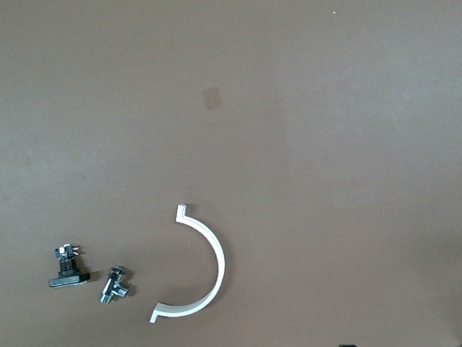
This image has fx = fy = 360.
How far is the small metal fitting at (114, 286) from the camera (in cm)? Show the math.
Physical size: about 3.6 cm
Edge pixels: (106, 283), (128, 291)
Apparent size = sqrt((128 - 106)^2 + (291 - 283)^2) = 23 px
Distance = focal length * physical size / apparent size = 360 * 3.6 / 23 = 56.3 cm
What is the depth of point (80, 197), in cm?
56.3
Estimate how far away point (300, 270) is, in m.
0.576
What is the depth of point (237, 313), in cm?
58.8
